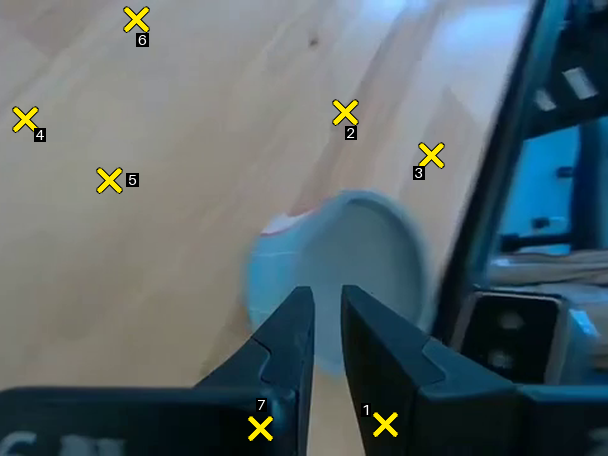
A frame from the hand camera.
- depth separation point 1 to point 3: 16.2 centimetres.
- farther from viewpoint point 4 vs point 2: Point 2.
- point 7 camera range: 3.6 centimetres.
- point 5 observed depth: 13.0 centimetres.
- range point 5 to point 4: 2.9 centimetres.
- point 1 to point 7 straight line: 4.0 centimetres.
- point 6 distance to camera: 14.2 centimetres.
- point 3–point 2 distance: 6.3 centimetres.
